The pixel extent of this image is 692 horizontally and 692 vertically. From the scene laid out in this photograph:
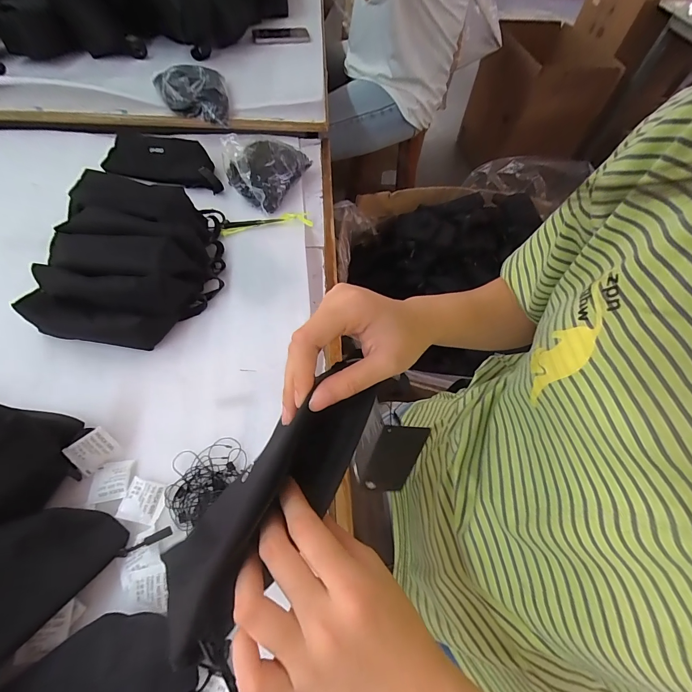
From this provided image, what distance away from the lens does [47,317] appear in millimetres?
432

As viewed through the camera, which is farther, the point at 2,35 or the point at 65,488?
the point at 2,35

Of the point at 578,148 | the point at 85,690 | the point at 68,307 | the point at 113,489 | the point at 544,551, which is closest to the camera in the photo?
the point at 544,551

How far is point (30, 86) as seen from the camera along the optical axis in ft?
2.145

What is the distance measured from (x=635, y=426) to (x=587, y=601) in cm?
10.6

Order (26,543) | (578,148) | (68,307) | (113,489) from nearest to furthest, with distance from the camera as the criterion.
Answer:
1. (26,543)
2. (113,489)
3. (68,307)
4. (578,148)

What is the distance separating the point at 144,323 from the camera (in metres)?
0.435

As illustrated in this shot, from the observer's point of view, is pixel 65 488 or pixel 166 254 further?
pixel 166 254

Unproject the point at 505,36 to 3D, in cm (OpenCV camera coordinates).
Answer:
(72.6, -140.9, 160.8)

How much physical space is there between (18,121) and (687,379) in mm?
1037

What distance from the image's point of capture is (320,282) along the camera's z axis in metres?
0.539

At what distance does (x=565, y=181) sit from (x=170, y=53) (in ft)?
3.418

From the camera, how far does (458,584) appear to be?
0.975 ft

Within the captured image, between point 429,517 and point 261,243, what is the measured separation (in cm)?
45.3

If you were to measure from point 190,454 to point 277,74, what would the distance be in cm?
103.6

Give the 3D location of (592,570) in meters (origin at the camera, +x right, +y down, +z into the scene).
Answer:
(0.144, 0.131, 0.206)

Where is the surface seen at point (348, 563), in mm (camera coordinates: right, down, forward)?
(1, 111, 181)

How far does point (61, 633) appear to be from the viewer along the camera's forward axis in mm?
302

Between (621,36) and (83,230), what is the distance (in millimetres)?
2300

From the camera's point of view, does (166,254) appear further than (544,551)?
Yes

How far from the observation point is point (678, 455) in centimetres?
18.3

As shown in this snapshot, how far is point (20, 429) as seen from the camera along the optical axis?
1.044 ft

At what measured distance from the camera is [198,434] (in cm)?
40.3
